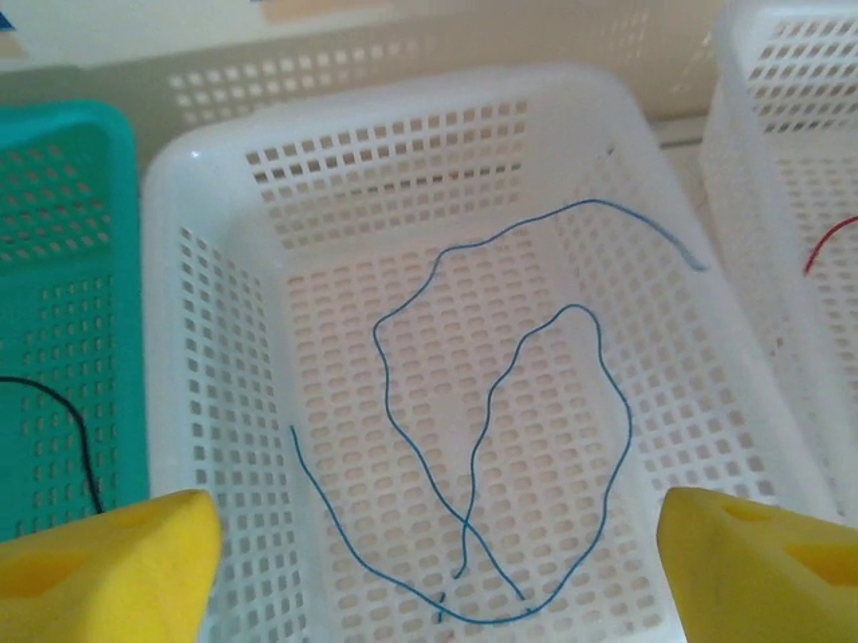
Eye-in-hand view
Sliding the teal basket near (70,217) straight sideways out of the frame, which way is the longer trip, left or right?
right
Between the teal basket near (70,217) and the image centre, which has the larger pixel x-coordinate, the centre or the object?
the centre
